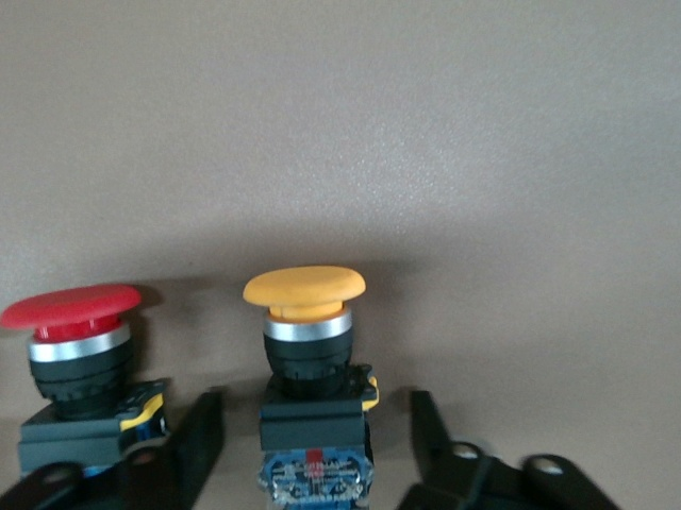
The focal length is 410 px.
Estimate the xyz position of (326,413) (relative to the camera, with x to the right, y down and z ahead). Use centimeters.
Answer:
(-0.5, 5.1, 13.3)

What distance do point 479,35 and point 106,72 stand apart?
136mm

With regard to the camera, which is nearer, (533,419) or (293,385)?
(293,385)

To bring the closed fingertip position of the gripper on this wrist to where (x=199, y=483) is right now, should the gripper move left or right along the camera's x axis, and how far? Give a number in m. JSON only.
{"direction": "left", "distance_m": 0.035}

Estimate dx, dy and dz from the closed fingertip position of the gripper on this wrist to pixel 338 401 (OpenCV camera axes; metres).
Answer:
(0.010, -0.013, -0.031)

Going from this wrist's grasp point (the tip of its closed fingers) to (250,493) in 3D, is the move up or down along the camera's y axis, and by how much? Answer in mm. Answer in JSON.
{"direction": "down", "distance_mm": 34}

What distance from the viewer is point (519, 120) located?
15.1 centimetres

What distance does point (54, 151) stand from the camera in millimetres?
150

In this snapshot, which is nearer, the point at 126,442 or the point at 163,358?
the point at 126,442

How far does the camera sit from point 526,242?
0.507ft

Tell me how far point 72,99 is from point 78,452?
0.401 feet

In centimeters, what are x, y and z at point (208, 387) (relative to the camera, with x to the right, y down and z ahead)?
(-5.2, 5.0, 15.8)

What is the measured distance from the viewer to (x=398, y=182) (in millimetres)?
152

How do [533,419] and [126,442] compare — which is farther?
[533,419]

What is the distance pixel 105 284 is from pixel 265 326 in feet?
0.222

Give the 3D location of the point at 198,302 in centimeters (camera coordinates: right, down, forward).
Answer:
(-5.5, 1.7, 15.5)

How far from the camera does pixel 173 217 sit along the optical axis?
15.2cm

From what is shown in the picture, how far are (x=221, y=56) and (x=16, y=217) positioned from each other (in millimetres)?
97

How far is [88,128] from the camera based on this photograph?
0.490ft

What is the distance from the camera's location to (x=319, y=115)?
0.492 feet

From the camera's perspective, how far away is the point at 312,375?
13.3cm

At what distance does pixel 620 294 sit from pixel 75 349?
193 mm

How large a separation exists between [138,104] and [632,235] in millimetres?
190

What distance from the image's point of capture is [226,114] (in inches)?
5.89

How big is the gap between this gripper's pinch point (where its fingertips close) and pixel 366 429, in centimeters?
2.7
